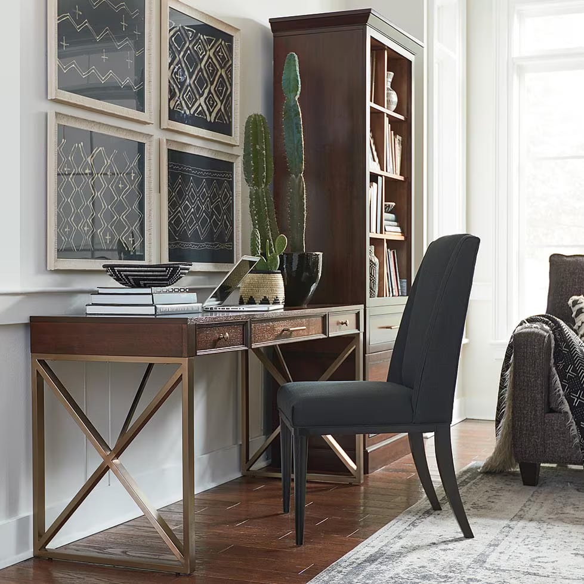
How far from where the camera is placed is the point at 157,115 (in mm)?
3389

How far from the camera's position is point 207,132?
12.2 feet

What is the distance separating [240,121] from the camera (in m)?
3.98

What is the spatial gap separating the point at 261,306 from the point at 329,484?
3.25ft

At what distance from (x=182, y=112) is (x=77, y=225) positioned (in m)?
0.79

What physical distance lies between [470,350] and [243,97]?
2.61m

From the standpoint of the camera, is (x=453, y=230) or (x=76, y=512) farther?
(x=453, y=230)

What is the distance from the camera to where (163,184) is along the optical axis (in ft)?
11.1

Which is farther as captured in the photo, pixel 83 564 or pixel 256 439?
pixel 256 439

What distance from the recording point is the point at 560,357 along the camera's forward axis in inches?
144

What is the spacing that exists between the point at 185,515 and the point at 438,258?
118 cm

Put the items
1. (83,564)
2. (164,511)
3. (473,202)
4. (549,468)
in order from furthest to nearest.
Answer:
(473,202), (549,468), (164,511), (83,564)

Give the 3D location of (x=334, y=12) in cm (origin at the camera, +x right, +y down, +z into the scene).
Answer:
(19, -123, 398)

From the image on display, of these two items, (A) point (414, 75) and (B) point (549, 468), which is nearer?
(B) point (549, 468)

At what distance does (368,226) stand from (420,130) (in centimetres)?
127

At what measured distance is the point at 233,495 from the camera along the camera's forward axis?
3.61 metres

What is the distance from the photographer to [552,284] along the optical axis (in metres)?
4.33

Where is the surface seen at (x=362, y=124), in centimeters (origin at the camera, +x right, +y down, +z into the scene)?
(31, -74, 398)

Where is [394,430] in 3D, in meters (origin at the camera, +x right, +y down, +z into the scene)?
(0.32, 0.44, 2.86)

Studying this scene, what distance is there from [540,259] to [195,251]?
9.55 feet

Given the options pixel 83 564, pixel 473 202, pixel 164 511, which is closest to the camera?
pixel 83 564

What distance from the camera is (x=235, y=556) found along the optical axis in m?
2.78

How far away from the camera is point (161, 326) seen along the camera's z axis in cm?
260
